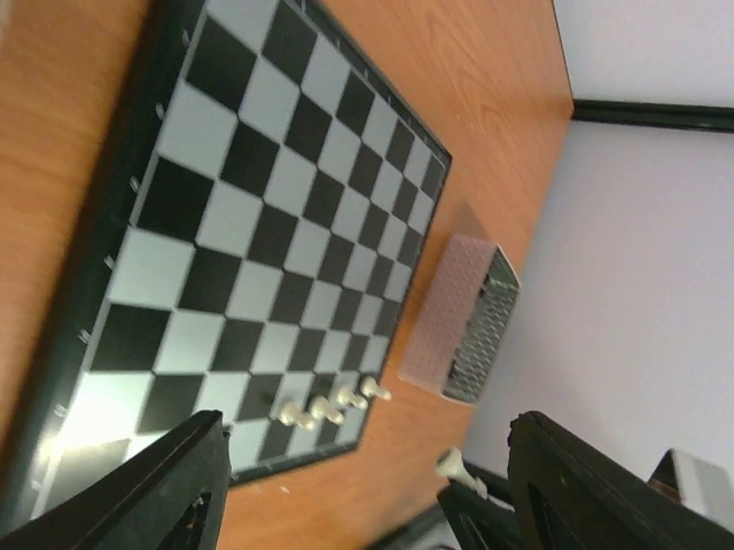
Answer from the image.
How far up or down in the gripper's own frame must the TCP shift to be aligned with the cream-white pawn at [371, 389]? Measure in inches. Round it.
Shift 7 in down.
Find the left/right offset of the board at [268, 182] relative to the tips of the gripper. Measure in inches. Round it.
2 in to the left.
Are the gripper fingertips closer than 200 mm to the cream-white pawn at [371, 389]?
no
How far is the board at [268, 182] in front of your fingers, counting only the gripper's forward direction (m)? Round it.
Close to 0.17 m.
